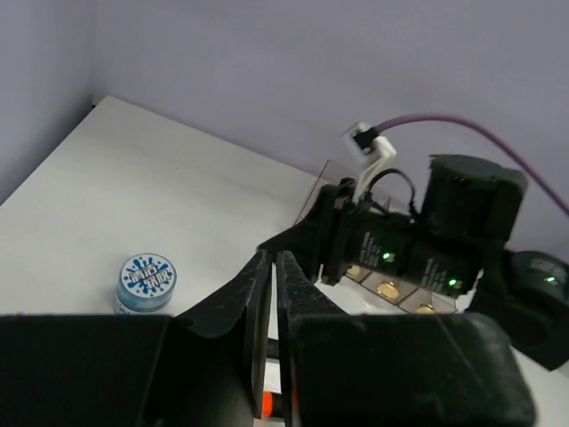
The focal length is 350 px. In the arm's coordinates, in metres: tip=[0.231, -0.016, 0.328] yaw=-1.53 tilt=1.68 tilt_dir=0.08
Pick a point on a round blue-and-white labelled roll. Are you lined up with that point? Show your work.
Round blue-and-white labelled roll: pixel (147, 280)
Where the gripper would land if it went straight down: below the image
Offset right in the image ≈ -0.060 m
Offset up in the image ≈ 0.136 m
Image right, in the arm's axes = (cos(yaw), sin(yaw)) = (cos(-1.53), sin(-1.53)) = (0.041, -0.999)
Image up, in the arm's axes = (-sin(yaw), cos(yaw)) = (0.999, 0.041)
Move = offset right · image right + offset up · image up = -0.060 · (0.041, -0.999) + 0.136 · (0.999, 0.041) = (0.133, 0.066) m
Target = tip + move = (0.231, -0.016) + (0.133, 0.066) = (0.364, 0.050) m
Length of the move = √(0.133² + 0.066²) = 0.148 m
Lined up (within 0.02 m)? 0.148 ≥ 0.02, so no
